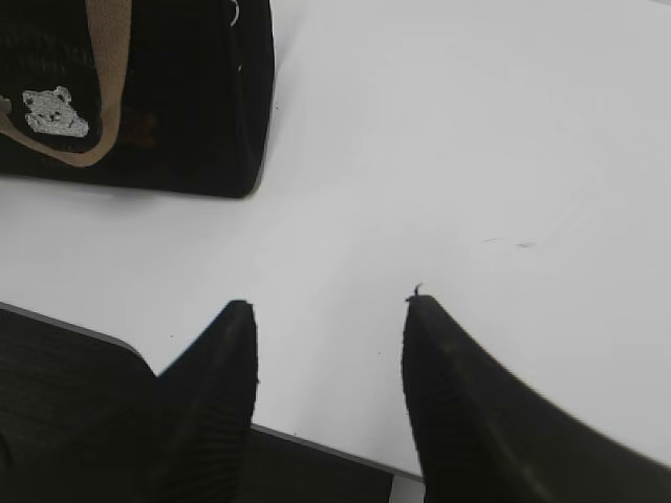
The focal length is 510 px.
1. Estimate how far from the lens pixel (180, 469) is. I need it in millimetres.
61
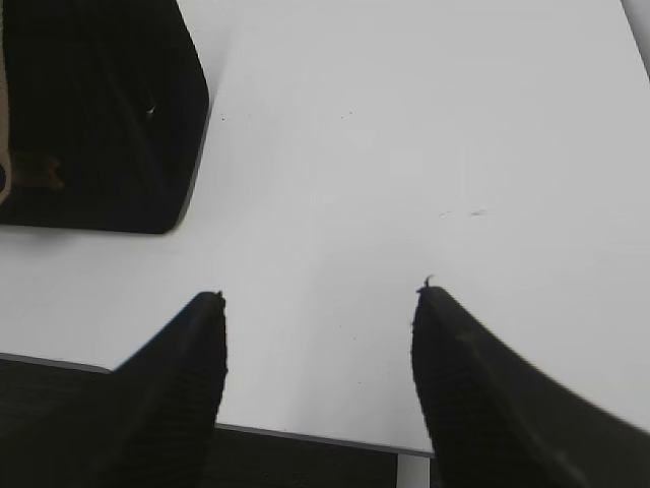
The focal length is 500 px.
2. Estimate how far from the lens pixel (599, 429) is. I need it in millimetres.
67
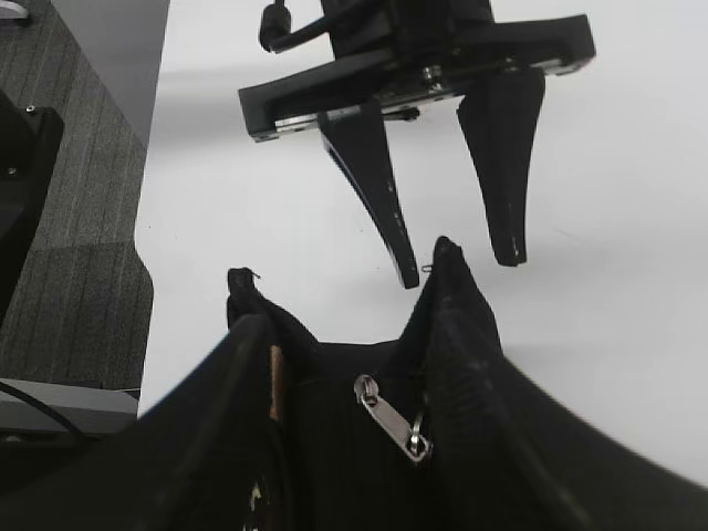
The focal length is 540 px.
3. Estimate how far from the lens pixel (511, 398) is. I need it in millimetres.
84
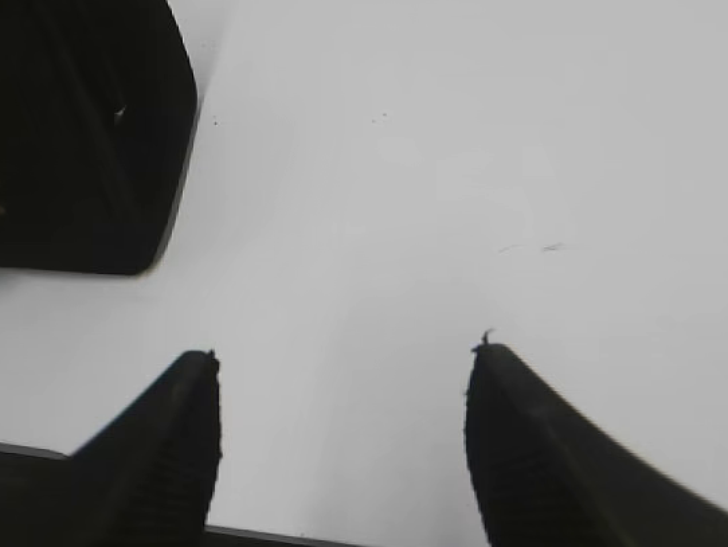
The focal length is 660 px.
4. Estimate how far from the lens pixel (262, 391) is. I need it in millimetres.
354
